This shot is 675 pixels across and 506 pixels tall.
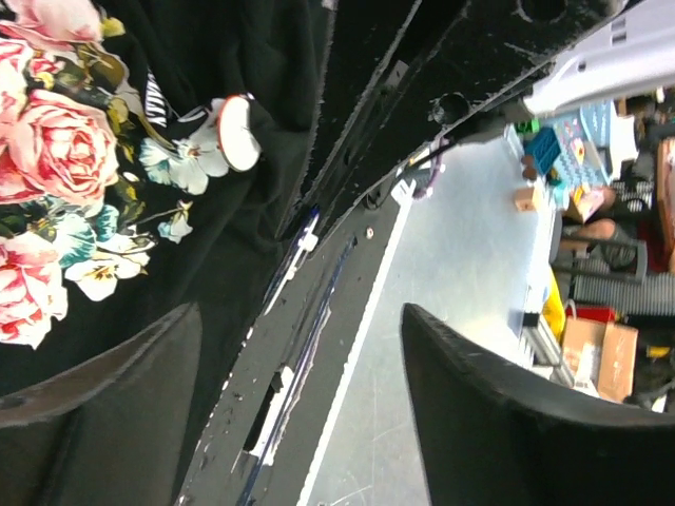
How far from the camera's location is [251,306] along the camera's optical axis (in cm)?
33.3

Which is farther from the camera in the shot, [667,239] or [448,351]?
[667,239]

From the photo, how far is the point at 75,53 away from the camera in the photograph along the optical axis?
0.740 feet

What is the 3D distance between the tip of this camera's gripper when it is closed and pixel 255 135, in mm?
158

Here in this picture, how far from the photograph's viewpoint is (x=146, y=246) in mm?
270

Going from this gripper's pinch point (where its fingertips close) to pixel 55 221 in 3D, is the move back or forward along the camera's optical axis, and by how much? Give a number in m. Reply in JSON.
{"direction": "forward", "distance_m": 0.083}

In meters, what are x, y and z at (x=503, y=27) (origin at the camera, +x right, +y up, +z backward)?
(0.032, 0.043, -0.089)

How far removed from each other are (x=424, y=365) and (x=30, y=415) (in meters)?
0.09

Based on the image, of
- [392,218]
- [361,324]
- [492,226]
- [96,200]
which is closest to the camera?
[96,200]

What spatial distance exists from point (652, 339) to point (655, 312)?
0.42 metres

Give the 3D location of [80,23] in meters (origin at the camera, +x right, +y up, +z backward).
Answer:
(-0.125, 0.111, -0.212)

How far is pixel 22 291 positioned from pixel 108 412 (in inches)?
7.27

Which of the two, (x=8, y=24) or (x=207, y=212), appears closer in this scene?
(x=8, y=24)

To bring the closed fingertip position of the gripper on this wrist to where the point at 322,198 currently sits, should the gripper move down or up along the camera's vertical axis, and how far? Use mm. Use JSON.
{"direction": "up", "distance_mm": 36}

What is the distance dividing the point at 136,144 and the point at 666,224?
3.45 m

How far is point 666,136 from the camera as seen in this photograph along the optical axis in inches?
49.93

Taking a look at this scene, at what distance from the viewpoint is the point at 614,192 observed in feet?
11.82

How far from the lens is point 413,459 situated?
0.49m

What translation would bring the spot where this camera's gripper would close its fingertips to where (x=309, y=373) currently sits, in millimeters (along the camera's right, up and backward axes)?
(-11, -81, -230)

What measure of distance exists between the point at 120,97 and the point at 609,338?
1433 mm

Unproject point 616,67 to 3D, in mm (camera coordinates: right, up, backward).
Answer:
(208, 138, -354)

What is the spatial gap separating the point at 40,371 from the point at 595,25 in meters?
0.26

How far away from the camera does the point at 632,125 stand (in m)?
1.23

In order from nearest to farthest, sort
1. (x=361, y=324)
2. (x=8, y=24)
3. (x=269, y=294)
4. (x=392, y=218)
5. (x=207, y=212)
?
(x=8, y=24)
(x=207, y=212)
(x=269, y=294)
(x=361, y=324)
(x=392, y=218)

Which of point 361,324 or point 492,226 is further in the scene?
point 492,226

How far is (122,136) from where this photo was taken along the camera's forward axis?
26.1 cm

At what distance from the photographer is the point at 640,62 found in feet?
1.14
